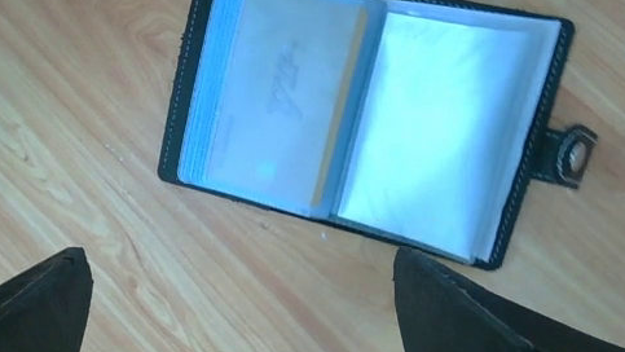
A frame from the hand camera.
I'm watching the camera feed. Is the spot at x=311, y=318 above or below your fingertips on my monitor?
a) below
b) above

a) below

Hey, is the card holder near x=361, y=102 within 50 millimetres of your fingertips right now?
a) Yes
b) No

b) No

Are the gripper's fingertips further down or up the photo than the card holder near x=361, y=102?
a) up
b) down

b) down

